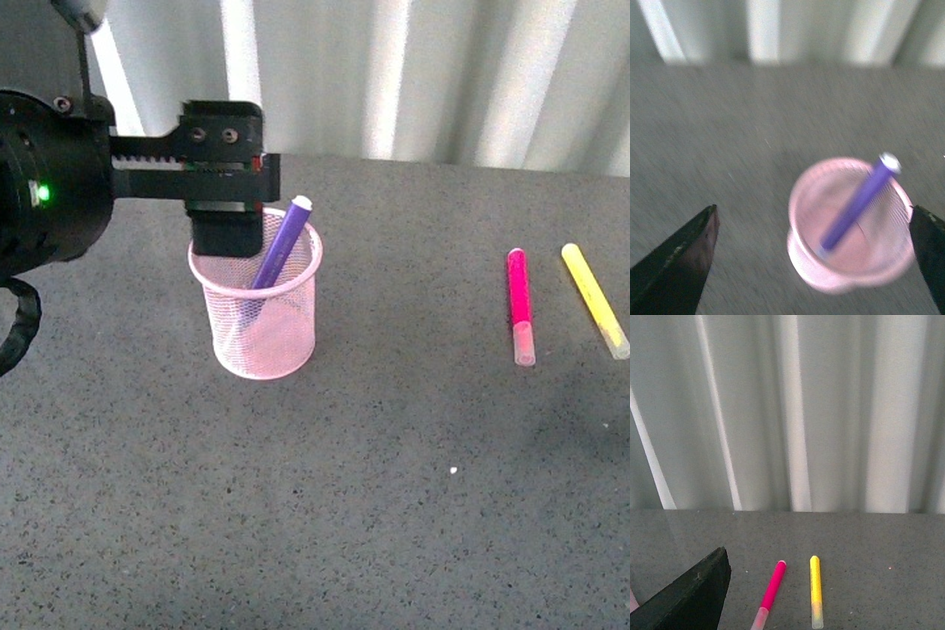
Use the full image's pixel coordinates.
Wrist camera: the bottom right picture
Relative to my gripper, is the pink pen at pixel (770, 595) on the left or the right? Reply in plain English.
The side of the gripper that the pink pen at pixel (770, 595) is on is the left.
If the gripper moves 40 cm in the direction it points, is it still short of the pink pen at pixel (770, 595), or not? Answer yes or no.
No.
